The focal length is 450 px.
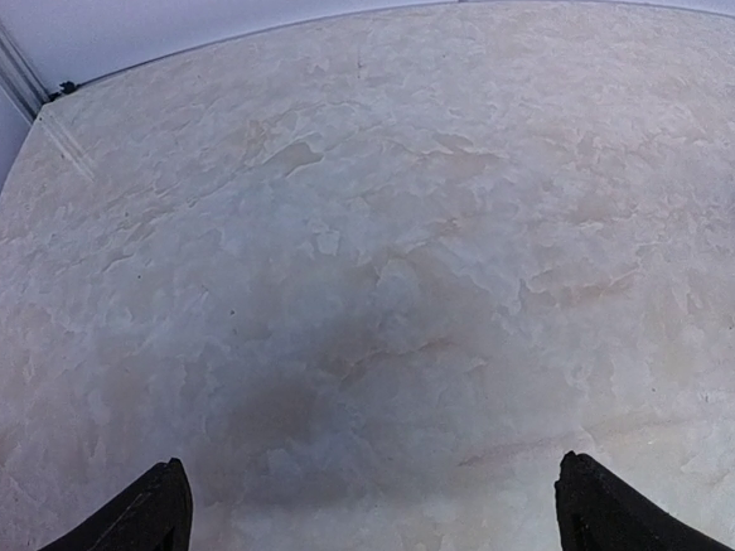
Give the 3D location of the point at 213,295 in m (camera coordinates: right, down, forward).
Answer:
(-0.094, 0.013, 0.262)

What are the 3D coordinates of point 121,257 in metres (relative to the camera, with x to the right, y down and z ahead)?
(-0.176, -0.012, 0.286)

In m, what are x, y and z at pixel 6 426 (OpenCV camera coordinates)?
(-0.258, 0.109, 0.232)

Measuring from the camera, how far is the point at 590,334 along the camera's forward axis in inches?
8.75

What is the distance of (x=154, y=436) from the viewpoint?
22.4cm

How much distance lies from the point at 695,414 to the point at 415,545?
0.166 metres

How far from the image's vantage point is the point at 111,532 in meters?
0.062

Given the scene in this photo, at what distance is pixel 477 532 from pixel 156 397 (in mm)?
189

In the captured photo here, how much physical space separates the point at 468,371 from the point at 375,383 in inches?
1.91

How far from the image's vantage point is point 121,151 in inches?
13.48

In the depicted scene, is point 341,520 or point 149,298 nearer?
point 341,520

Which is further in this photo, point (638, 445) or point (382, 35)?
point (382, 35)

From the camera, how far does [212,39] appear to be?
0.438m

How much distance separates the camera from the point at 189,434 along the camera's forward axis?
0.730ft

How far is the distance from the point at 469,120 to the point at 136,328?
27.0cm

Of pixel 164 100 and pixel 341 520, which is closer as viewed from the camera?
pixel 341 520

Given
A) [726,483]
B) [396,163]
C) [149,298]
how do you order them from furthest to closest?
[396,163] > [149,298] > [726,483]

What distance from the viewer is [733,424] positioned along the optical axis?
183 millimetres

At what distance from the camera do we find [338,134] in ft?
1.028

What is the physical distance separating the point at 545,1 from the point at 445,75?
7.17 inches

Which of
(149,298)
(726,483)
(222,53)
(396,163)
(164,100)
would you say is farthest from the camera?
(222,53)

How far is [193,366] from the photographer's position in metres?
0.242

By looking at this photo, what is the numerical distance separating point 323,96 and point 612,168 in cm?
22.7
